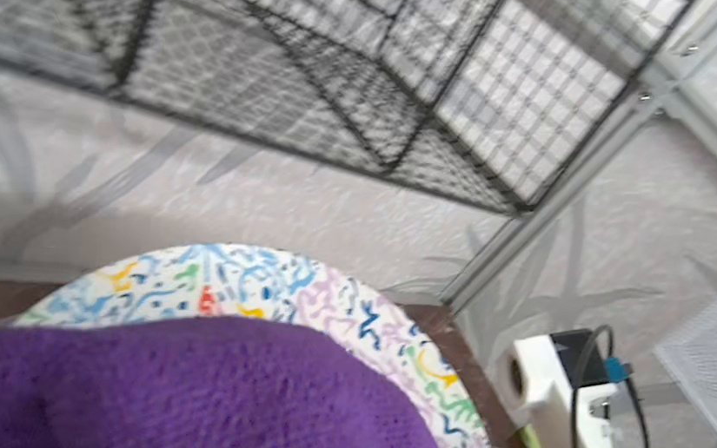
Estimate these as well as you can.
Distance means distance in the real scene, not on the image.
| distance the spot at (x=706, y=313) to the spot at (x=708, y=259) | 4.3 inches |
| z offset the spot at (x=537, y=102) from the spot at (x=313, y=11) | 10.3 inches |
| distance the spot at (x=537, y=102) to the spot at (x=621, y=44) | 3.9 inches |
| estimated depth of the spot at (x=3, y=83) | 15.7 inches |
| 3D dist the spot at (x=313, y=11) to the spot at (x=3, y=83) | 8.1 inches |
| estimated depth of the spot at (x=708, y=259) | 26.7 inches |
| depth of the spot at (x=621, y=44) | 25.8 inches |
